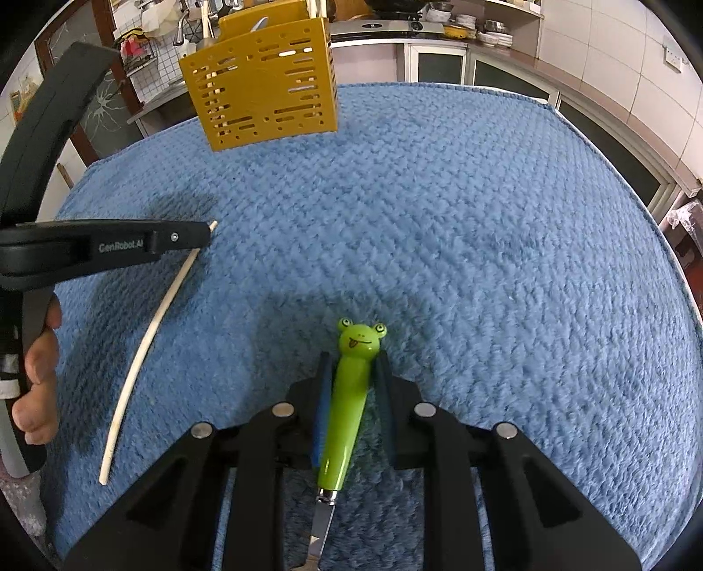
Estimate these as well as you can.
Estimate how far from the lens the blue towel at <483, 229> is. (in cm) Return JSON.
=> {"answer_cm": 16.5}
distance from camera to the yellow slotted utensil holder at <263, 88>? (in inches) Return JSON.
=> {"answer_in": 8.0}
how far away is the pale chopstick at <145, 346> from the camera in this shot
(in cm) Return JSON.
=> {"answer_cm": 13.6}
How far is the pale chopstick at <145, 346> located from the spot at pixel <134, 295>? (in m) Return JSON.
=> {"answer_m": 0.053}
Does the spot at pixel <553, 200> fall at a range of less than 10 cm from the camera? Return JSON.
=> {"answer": false}
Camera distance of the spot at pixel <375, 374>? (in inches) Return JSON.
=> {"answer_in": 4.6}
